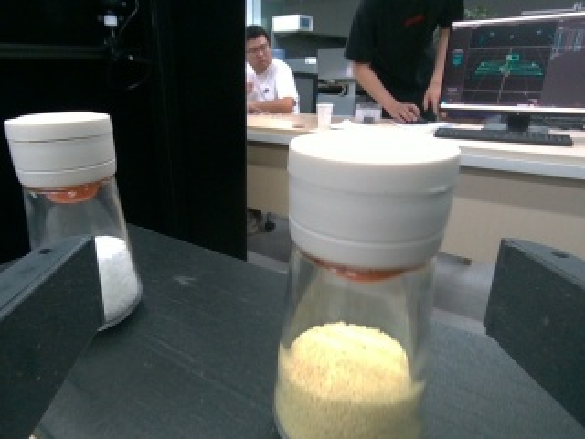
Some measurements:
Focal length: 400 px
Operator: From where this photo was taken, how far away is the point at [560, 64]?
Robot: ~155 cm
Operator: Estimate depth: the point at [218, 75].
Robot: ~127 cm
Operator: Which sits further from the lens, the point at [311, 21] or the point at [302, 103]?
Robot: the point at [311, 21]
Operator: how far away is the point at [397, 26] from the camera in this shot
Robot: ~176 cm
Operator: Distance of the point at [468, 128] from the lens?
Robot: ~166 cm
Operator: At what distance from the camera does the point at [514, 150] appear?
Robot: ~135 cm
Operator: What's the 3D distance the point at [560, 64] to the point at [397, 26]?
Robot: ~63 cm
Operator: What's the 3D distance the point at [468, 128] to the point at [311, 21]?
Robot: ~407 cm
